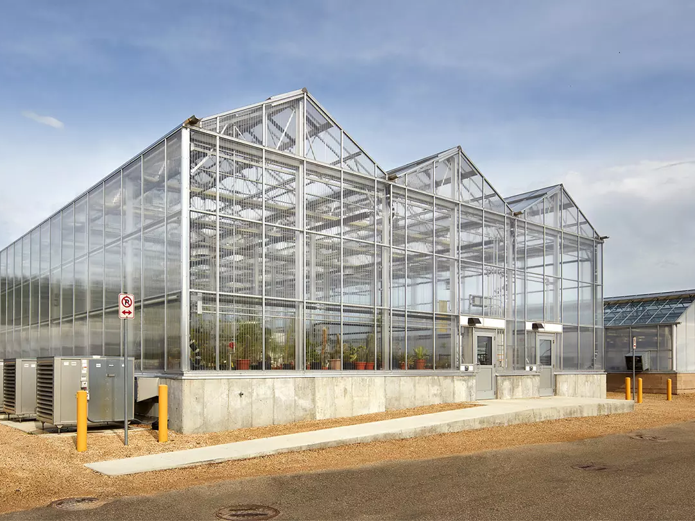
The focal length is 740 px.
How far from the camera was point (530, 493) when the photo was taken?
10.3m

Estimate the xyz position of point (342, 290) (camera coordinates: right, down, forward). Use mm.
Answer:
(-164, 859, 21581)

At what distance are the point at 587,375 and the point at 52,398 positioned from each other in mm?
22449

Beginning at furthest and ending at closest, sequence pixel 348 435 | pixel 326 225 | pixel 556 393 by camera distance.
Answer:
pixel 556 393
pixel 326 225
pixel 348 435

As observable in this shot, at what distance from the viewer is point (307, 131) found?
856 inches

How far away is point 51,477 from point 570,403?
17.3 metres

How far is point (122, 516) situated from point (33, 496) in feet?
7.02

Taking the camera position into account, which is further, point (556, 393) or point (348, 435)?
point (556, 393)

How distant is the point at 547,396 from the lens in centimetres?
2889

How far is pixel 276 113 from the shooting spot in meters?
20.9

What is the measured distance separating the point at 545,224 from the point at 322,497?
2316 centimetres

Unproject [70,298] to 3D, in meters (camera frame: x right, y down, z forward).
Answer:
(-9.23, 1.25, 24.19)

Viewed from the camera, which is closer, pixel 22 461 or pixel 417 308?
pixel 22 461

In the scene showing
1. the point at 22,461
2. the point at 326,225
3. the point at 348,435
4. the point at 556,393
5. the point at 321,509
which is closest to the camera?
the point at 321,509

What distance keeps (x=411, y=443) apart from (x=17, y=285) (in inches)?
842

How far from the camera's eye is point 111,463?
12414mm

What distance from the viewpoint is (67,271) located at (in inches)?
971

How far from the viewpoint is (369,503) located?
9.42 m

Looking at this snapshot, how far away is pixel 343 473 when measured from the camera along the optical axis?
11.8 metres

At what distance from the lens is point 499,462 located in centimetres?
1327

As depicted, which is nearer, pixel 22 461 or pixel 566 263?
pixel 22 461

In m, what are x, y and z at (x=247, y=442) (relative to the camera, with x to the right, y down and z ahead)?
(-2.06, 3.74, 15.18)

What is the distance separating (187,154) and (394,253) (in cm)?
838
